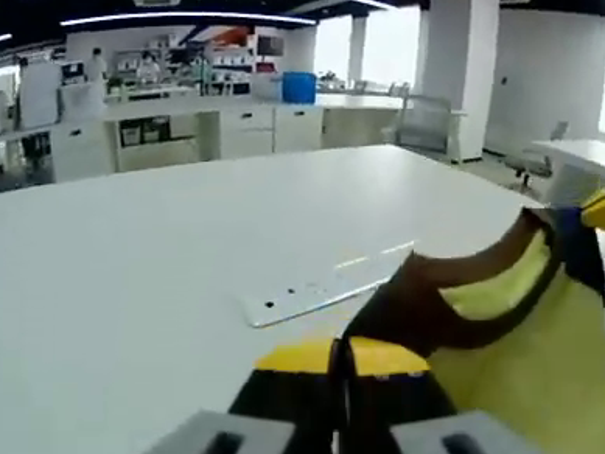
Please tell me the depth of the surface at (439,232) as seen from the camera.
=> Roughly 52 cm
distance camera the surface at (280,10)
=> Roughly 561 cm
Distance between the surface at (419,0) and the surface at (280,10) please
=> Roughly 284 cm
